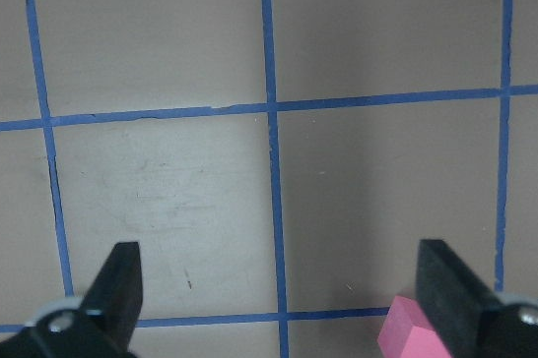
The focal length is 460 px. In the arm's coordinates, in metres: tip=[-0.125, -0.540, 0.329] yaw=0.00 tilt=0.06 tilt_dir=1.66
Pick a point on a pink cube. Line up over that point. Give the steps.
Pink cube: at (415, 336)
Where the gripper would land: (265, 130)
Gap right in the picture ~ 0.142 m
Gap up in the picture ~ -0.198 m
Picture right, in the arm's axes = (cos(yaw), sin(yaw)) = (cos(0.00), sin(0.00)) = (1.000, 0.000)
Picture up, in the arm's axes = (-sin(yaw), cos(yaw)) = (0.000, 1.000)
Move = gap right * picture right + gap up * picture up = 0.142 * (1.000, 0.000) + (-0.198) * (0.000, 1.000) = (0.142, -0.198) m
Goal = tip + move = (-0.125, -0.540) + (0.142, -0.198) = (0.017, -0.738) m
Distance to move = sqrt(0.142**2 + (-0.198)**2) = 0.244 m
Lined up before moving (within 0.02 m)? 0.244 >= 0.02, so no
